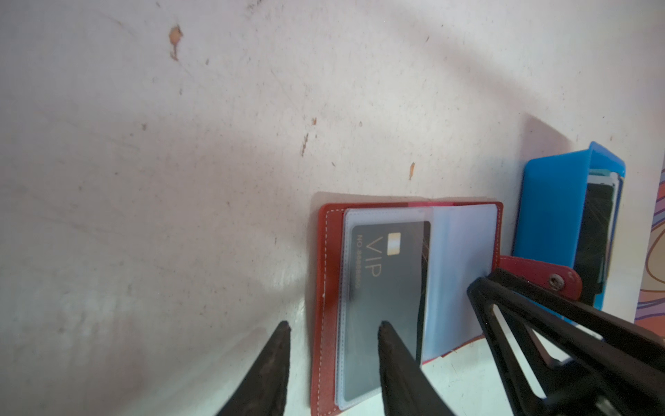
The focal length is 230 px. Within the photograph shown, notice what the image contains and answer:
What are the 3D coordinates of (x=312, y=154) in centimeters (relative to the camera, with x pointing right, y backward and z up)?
(-1.0, -10.8, 2.1)

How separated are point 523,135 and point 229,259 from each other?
23.5 cm

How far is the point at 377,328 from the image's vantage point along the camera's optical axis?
123 millimetres

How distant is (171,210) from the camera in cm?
8.5

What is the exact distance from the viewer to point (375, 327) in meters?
0.122

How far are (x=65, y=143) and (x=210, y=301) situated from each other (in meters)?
0.067

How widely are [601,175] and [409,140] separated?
170mm

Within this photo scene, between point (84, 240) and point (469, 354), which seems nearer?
point (84, 240)

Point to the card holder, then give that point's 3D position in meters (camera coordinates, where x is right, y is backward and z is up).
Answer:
(324, 288), at (-0.005, -0.108, -0.036)

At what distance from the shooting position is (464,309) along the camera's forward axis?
6.44 inches

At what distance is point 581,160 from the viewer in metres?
0.160

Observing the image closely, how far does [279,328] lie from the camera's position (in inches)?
3.48

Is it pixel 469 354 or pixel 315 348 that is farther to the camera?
pixel 469 354

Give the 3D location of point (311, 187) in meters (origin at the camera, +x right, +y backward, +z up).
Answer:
(-0.011, -0.109, 0.008)

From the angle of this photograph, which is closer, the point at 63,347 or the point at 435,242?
the point at 63,347

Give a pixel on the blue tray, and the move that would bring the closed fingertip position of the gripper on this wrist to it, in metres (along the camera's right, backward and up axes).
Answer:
(554, 216), offset (0.165, -0.079, 0.043)

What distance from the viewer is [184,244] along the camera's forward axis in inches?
3.46

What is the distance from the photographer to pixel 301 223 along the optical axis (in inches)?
4.30

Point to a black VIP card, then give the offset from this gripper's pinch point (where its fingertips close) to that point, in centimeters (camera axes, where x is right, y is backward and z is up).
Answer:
(389, 274), offset (3.0, -2.9, 1.6)

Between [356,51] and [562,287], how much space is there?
181 mm
